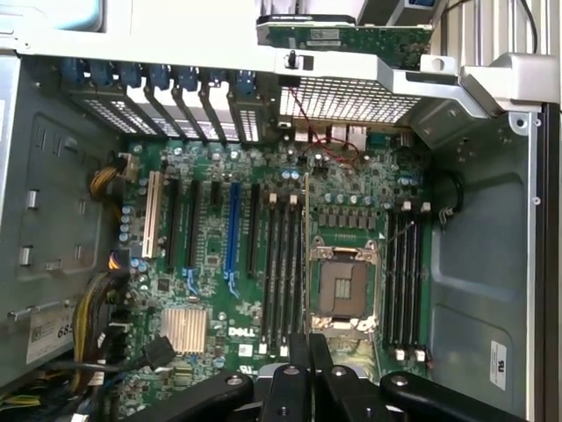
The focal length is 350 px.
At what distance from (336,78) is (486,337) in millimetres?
223

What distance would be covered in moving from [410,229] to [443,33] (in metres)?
0.237

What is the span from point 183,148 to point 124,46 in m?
0.155

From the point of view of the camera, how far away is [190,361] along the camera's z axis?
0.346 metres

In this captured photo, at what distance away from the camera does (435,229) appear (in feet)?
1.181

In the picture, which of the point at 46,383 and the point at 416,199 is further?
the point at 416,199

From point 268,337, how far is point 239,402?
0.261 metres

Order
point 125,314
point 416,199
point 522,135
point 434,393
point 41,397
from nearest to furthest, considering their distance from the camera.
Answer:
1. point 434,393
2. point 522,135
3. point 41,397
4. point 125,314
5. point 416,199

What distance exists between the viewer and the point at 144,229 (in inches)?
13.42

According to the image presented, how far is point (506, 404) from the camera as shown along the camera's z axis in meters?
0.233

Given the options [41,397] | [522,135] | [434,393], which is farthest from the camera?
[41,397]

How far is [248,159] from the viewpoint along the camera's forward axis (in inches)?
14.31

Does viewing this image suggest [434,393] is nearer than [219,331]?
Yes

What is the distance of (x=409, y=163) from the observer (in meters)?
0.369

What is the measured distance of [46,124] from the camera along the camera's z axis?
241 millimetres

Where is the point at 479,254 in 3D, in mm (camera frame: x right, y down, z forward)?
(163, 32, 282)

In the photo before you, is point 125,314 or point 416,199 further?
point 416,199

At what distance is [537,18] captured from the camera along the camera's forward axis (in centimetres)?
40.6

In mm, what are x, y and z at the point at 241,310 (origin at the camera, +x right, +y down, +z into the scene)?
(-39, 97, 352)

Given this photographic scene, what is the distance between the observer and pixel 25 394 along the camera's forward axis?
281mm

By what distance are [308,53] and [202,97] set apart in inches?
3.37

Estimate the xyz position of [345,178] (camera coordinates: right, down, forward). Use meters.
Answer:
(0.069, -0.039, 0.365)

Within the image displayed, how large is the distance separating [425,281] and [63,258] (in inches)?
13.22
